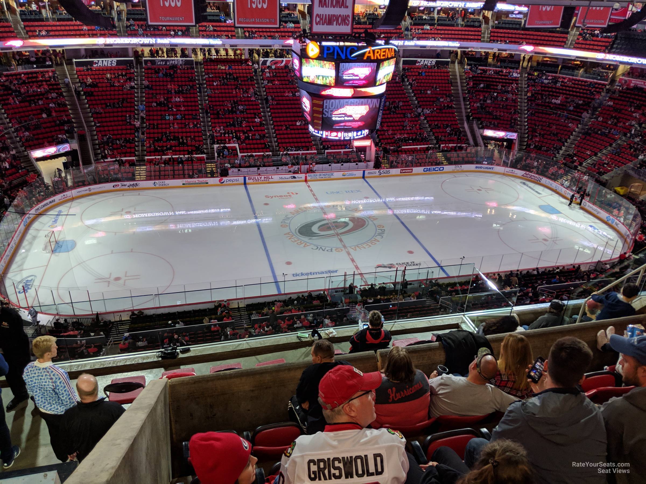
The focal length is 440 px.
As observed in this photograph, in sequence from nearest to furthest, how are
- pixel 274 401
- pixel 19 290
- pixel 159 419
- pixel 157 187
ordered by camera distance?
pixel 159 419
pixel 274 401
pixel 19 290
pixel 157 187

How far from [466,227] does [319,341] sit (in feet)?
55.0

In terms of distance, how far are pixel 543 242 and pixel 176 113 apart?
2189 cm

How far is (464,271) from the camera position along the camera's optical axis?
12.6 metres

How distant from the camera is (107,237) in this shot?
17250mm

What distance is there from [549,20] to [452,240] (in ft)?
34.3

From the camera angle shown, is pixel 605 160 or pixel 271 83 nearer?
pixel 605 160

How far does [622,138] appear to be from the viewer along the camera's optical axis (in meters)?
25.8

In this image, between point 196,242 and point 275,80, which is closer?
point 196,242

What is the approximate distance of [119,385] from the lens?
4.48 metres

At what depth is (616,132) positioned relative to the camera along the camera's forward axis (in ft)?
86.6

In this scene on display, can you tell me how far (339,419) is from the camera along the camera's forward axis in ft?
7.25

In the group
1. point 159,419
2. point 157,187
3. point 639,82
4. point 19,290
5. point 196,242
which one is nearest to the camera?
point 159,419

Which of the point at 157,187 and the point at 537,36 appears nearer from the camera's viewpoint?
the point at 157,187

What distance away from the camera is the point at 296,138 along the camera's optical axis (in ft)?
90.1

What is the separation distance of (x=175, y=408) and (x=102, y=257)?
1370 cm

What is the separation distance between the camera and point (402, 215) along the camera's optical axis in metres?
20.3

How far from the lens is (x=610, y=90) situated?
96.6 feet

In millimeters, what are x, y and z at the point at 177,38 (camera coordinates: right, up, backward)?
(-9097, 12732, -27484)

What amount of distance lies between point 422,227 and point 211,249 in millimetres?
8980

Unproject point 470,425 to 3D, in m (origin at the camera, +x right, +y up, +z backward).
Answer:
(1.21, -1.51, -3.62)

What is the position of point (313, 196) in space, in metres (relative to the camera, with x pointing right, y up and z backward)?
(-0.49, 2.33, -22.41)

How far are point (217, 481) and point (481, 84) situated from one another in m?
35.8
